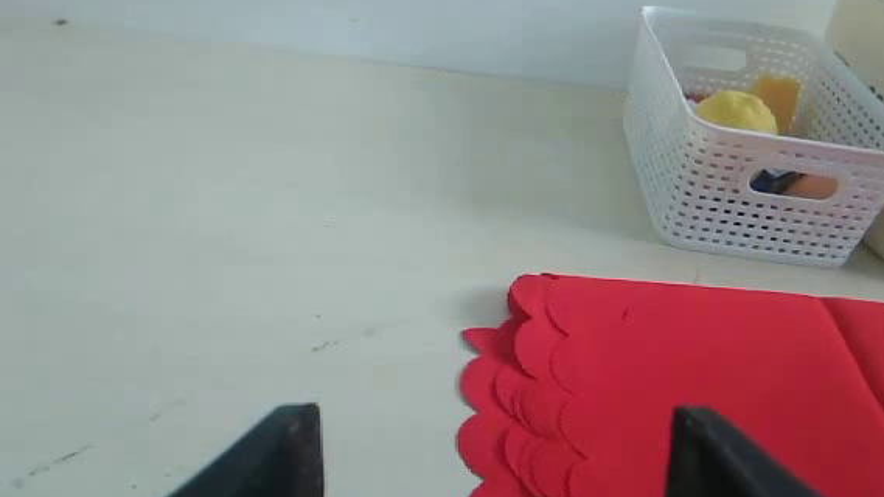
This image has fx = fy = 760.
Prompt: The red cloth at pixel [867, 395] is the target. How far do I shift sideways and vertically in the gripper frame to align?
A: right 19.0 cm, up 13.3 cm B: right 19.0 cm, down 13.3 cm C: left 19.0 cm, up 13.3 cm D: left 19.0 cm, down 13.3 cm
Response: B

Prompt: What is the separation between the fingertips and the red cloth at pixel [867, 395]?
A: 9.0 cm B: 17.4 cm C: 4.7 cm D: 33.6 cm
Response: D

